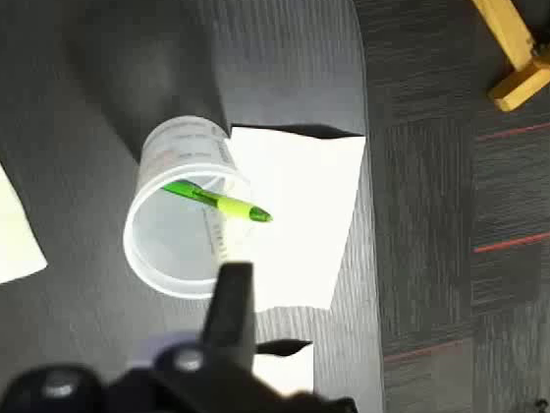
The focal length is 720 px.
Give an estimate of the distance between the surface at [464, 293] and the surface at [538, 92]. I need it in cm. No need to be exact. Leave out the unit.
57
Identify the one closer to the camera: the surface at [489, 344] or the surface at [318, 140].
surface at [318, 140]
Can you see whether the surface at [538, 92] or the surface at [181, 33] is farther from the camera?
surface at [538, 92]
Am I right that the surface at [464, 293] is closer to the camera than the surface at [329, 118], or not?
no
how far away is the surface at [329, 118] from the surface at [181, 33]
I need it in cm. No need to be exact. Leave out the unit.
13
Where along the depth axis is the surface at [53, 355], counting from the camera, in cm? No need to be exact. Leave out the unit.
61
